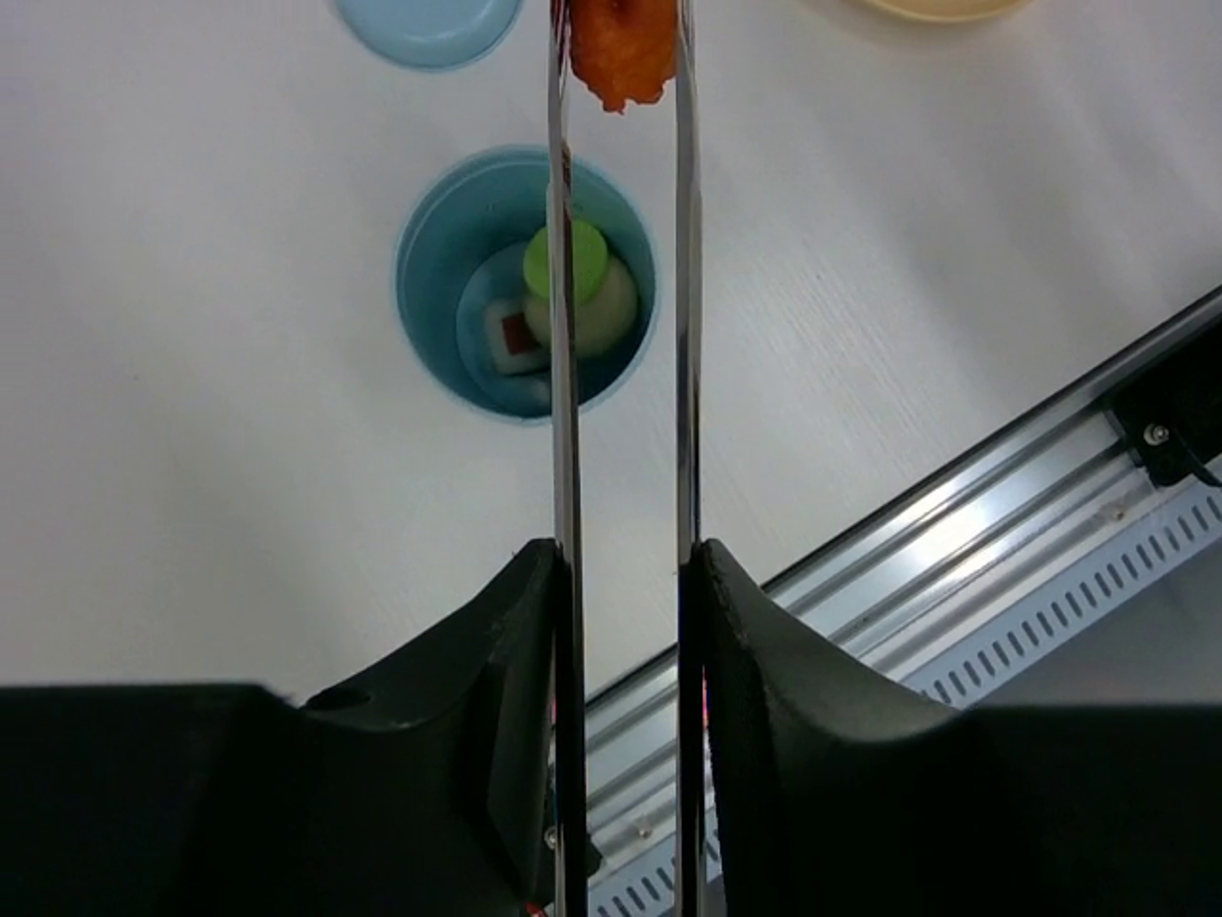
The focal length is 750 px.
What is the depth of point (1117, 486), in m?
0.46
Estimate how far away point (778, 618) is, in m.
0.10
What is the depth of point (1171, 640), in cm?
47.5
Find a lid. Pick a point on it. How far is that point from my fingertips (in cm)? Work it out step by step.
Where the fingertips would meet: at (625, 556), depth ≈ 14.9 cm
Lid: at (413, 33), depth ≈ 40.7 cm
Forward = object depth − fingertip depth = 40.7 − 14.9 = 25.8 cm
Right of the fingertips ≈ -11.5 cm
Down from the fingertips ≈ -25.4 cm
Distance = √(forward² + right² + down²) = √(25.8² + (-11.5)² + (-25.4)²) = 38.0 cm
